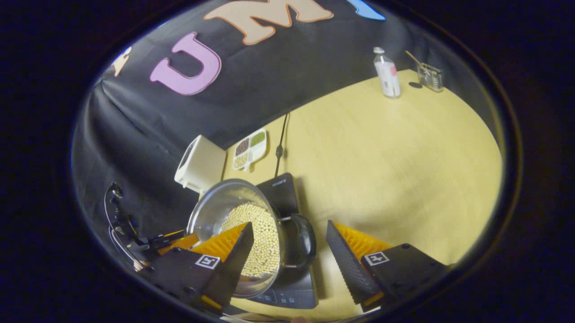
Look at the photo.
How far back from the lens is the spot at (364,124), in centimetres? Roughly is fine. The depth is 33 cm.
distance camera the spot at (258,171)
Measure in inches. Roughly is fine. Roughly 17 in from the viewpoint.
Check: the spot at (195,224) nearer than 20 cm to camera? no
